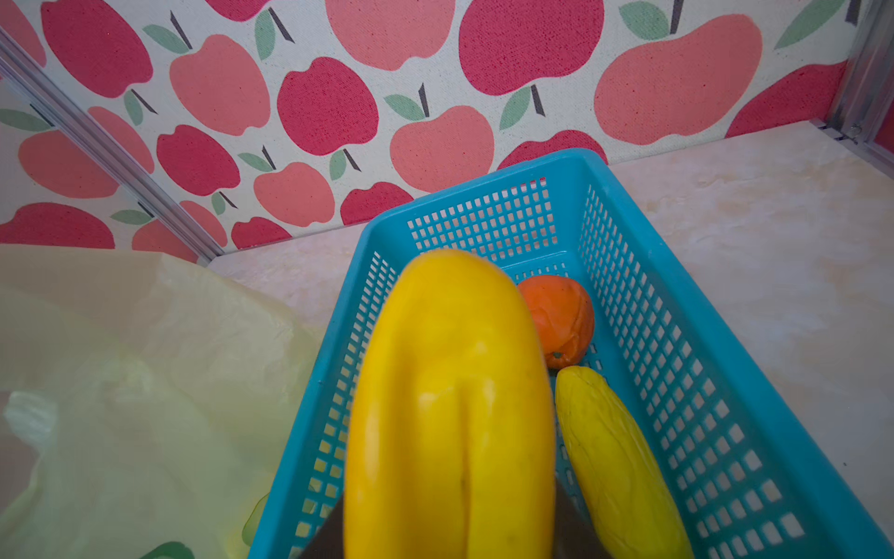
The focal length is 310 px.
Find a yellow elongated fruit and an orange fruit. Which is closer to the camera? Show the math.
Yellow elongated fruit: pixel (634, 513), depth ~ 16.7 cm
Orange fruit: pixel (560, 305), depth ~ 24.9 cm
Compare the depths: 16.7 < 24.9
Closer: yellow elongated fruit
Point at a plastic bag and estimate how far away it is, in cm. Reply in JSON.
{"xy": [156, 369], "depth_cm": 19.4}
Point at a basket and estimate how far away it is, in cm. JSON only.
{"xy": [547, 216], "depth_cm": 35.8}
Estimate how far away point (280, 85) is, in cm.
51.9
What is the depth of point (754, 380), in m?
0.140
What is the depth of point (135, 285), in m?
0.199
